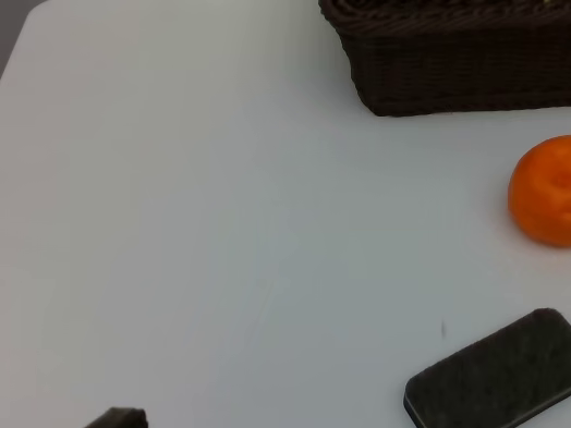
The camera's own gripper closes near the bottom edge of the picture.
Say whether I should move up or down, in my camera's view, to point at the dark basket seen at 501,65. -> Up
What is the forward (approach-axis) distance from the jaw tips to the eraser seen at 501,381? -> About 22.0 cm
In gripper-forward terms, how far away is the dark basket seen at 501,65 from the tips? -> About 39.6 cm
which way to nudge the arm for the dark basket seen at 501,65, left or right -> Right
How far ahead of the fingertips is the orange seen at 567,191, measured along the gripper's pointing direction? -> About 30.2 cm
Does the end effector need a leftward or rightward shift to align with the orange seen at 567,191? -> Right
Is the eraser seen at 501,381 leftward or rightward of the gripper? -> Right
